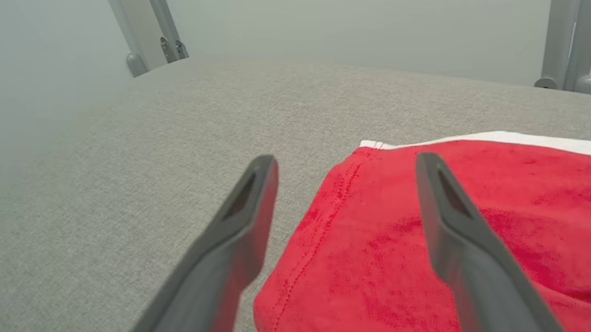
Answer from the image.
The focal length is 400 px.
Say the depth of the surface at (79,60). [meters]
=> 1.015 meters
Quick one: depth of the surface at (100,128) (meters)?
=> 0.467 meters
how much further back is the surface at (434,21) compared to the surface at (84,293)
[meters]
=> 0.393 meters
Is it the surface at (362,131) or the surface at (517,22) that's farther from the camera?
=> The surface at (517,22)
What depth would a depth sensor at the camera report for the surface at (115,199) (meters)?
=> 0.343 meters
